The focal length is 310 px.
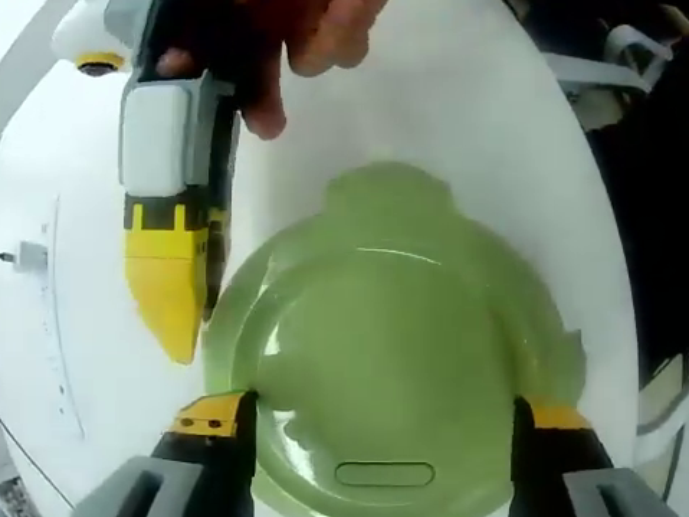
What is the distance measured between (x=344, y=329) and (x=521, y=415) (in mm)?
76

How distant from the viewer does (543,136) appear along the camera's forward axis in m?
0.193

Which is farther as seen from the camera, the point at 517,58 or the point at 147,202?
the point at 517,58

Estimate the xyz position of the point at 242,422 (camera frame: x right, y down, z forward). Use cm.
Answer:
(-3.7, 5.6, 9.1)

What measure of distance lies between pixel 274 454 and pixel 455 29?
35.2 centimetres

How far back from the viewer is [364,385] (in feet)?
0.380

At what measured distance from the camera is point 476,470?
10.0 centimetres

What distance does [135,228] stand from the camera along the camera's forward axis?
0.083 metres

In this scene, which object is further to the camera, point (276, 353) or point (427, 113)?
point (427, 113)

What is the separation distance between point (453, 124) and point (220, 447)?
236mm

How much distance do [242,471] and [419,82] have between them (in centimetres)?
26.5

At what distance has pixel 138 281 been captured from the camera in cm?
9.0

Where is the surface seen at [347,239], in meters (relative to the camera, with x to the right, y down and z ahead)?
(0.001, -0.008, 0.123)

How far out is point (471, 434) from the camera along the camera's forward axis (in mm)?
103

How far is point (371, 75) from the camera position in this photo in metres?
0.217

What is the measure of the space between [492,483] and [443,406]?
49 mm

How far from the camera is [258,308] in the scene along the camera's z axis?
0.403 ft

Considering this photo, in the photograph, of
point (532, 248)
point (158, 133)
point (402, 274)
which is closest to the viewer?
point (158, 133)

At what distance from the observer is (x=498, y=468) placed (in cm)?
9.8

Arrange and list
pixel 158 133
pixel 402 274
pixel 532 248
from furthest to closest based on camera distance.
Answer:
pixel 532 248
pixel 402 274
pixel 158 133

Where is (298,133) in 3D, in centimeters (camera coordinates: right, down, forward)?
(-3.7, -9.5, 21.6)

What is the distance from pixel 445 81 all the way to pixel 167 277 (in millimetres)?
237
